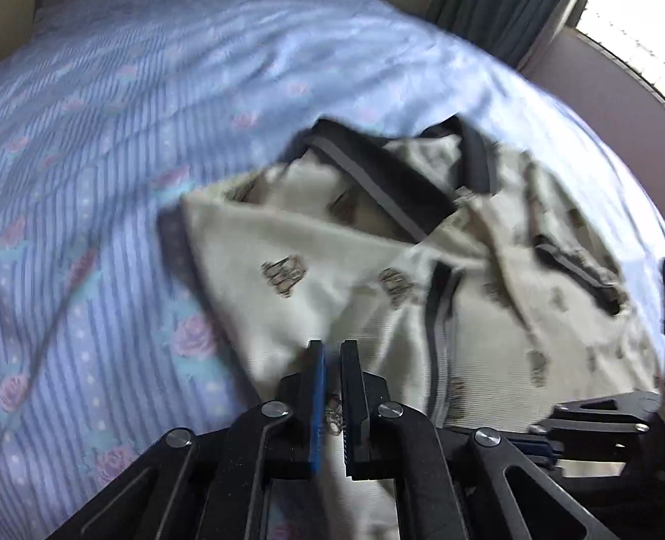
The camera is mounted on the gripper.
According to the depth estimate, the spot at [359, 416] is 7.7 cm from the camera.
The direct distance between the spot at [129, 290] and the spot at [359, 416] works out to 10.6 cm.
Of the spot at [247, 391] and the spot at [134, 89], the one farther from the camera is the spot at [134, 89].
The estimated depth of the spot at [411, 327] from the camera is 13.2 cm.
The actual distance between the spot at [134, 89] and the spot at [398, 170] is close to 23.8 cm.
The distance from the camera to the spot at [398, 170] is 17.0 cm.
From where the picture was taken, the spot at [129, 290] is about 11.4 cm away.
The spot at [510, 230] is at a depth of 20.2 cm.
